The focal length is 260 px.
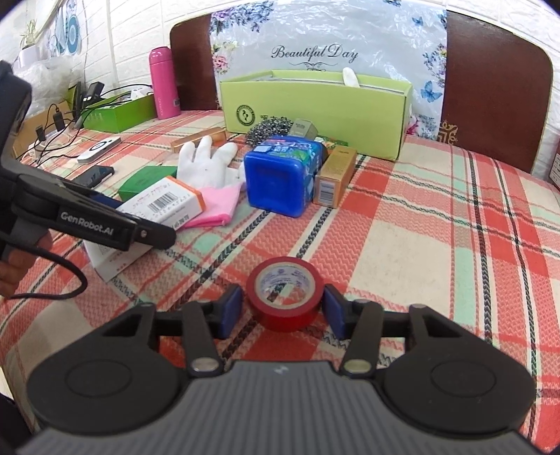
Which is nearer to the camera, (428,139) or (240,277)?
(240,277)

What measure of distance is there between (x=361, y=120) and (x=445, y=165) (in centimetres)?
13.6

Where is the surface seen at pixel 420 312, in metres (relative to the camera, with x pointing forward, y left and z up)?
(0.082, -0.050, -0.030)

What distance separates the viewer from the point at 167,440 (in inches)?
1.25

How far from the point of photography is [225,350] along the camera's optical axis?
13.9cm

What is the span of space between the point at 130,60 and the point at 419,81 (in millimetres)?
869

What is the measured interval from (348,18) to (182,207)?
1.366 feet

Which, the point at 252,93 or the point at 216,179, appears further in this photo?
the point at 252,93

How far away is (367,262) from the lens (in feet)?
0.619

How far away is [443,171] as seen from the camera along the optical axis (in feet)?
0.954

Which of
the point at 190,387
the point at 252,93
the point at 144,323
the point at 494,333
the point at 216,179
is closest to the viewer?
the point at 190,387

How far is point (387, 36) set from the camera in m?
0.320

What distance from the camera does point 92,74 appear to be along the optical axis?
0.765 metres

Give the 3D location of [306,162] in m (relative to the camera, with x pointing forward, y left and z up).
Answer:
(0.208, -0.020, 0.055)

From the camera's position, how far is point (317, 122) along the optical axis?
0.324m

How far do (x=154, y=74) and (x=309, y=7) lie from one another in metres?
0.405

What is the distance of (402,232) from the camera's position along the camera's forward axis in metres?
0.212

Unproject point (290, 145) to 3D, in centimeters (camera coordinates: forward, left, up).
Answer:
(22.2, -0.8, 7.4)

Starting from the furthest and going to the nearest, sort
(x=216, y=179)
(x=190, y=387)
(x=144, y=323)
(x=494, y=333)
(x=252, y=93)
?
(x=252, y=93), (x=216, y=179), (x=494, y=333), (x=144, y=323), (x=190, y=387)

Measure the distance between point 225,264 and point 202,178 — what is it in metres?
0.129

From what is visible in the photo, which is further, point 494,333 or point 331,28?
point 331,28

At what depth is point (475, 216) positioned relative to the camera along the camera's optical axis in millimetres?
224

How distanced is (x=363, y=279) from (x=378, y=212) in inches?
3.33
